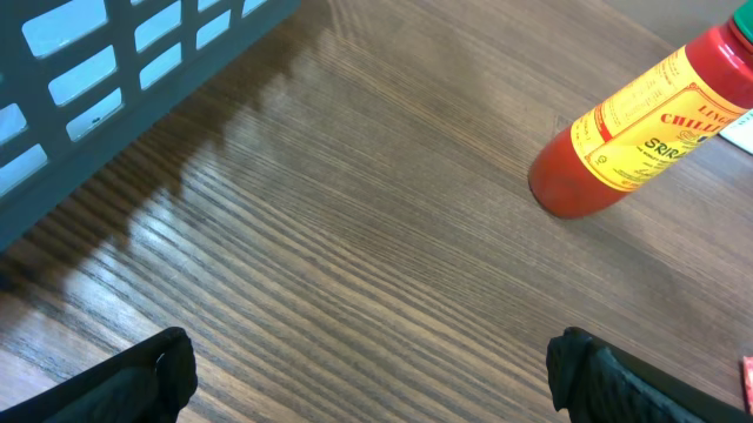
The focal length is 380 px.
Laterally, the bottle at pixel [688, 98] lies away from the gripper tips by 15.8 centimeters right.
To bring the jaws onto the bottle at pixel [688, 98] vertically in the wrist view, the gripper should travel 4.0 centimeters up.
